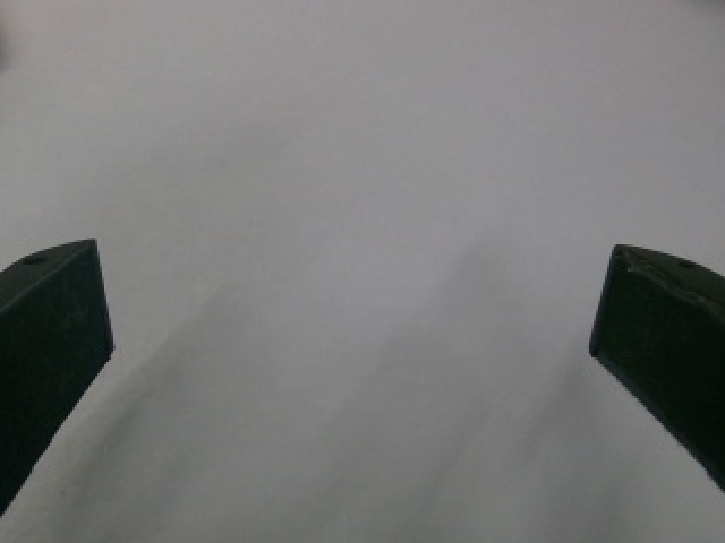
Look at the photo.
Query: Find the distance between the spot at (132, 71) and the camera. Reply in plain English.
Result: 15.5 centimetres or so.
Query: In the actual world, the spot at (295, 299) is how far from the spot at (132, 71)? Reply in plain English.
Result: I get 9.8 centimetres.
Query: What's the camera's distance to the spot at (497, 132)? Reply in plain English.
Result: About 16.2 centimetres.
